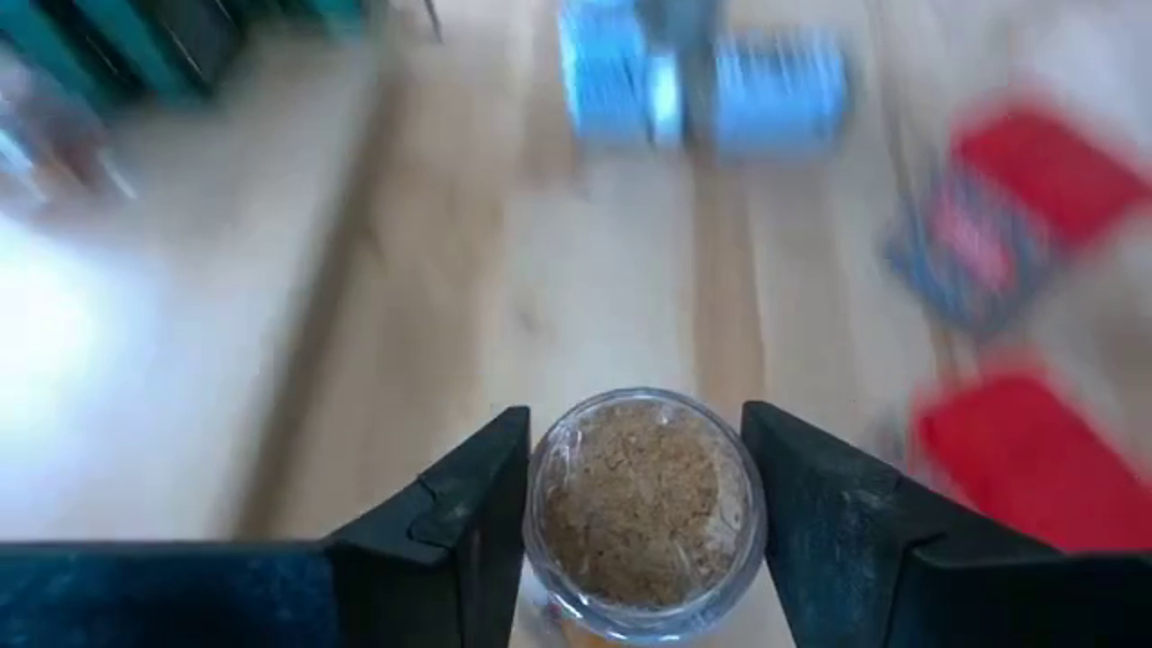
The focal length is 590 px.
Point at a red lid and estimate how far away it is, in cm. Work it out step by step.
Position in the image: (1077, 188)
Opposite edges: (990, 118), (1116, 222)
Size in the image = √((1116 - 990)² + (222 - 118)²) = 163 px
Real size ≈ 5.8 cm
Distance = focal length · real size / size in the image = 590 · 5.8 / 163 = 21.0 cm
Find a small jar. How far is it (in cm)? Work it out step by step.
Position in the image: (645, 519)
Opposite edges: (526, 516), (765, 516)
Size in the image = 765 - 526 = 239 px
Real size ≈ 3.5 cm
Distance = focal length · real size / size in the image = 590 · 3.5 / 239 = 8.6 cm
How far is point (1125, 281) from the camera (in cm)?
28.0
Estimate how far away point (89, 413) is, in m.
0.23
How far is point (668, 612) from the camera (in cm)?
8.1
